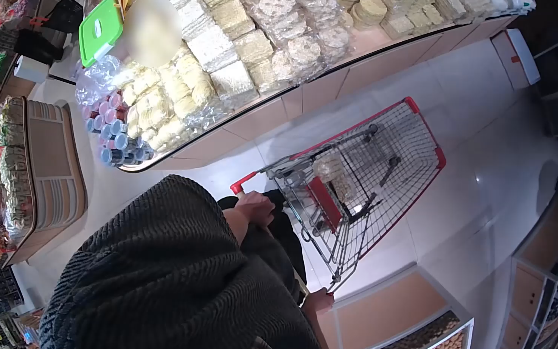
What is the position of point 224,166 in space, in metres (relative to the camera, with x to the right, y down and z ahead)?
(-0.384, -0.060, 1.619)

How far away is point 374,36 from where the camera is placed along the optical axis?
0.85 meters

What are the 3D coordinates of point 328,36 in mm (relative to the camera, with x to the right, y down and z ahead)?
(193, -503, 730)

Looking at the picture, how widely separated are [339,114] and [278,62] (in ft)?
2.89

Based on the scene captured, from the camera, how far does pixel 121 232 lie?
0.571 feet

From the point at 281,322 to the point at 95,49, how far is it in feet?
3.38

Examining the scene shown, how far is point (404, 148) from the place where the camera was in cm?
109.5

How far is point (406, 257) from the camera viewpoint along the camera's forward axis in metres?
1.49

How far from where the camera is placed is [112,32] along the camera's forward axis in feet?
1.91

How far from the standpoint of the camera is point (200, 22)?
0.59 m

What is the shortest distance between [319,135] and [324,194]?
2.347 ft

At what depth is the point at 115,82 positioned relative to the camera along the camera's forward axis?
2.253 ft

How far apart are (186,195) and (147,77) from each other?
27.26 inches

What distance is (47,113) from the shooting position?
4.840 feet

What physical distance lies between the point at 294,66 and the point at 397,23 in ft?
1.80

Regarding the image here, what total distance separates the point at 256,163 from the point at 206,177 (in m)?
0.38

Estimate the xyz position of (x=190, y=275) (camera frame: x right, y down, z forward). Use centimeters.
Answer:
(-7.3, 8.6, 17.3)

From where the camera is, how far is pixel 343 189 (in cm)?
106.6
